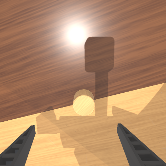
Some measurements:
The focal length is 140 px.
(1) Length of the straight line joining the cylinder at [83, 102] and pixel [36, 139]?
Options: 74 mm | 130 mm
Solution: 130 mm
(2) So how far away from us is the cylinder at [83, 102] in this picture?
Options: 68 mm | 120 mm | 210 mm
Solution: 210 mm
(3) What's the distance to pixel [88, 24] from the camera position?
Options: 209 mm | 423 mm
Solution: 209 mm
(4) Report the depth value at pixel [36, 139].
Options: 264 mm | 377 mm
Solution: 264 mm
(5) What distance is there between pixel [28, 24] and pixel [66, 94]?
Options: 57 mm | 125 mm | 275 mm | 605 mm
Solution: 125 mm
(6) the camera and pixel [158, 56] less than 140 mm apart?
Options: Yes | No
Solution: No
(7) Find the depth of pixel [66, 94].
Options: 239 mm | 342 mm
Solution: 239 mm
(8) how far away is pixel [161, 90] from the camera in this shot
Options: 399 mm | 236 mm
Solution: 236 mm
